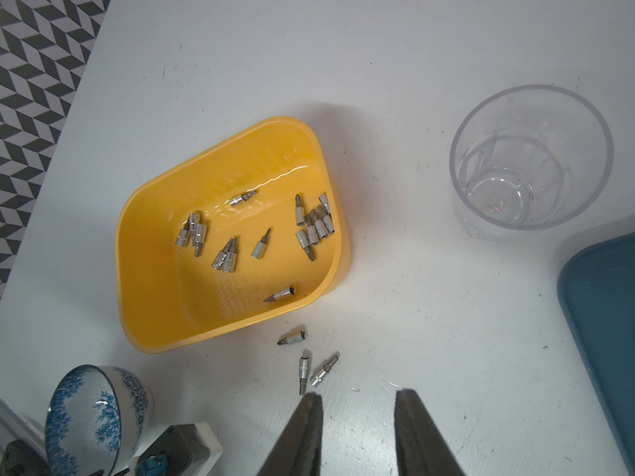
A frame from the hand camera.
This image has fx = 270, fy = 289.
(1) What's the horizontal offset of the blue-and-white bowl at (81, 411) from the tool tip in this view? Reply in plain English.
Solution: To be in line with the blue-and-white bowl at (81, 411), the fingertips should slide 291 mm left.
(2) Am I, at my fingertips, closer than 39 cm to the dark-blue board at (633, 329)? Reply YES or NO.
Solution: YES
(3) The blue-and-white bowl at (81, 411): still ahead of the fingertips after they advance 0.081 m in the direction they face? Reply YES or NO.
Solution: YES
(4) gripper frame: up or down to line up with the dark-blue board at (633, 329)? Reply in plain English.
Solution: In the gripper frame, pointing straight at the dark-blue board at (633, 329) requires the gripper to move down.
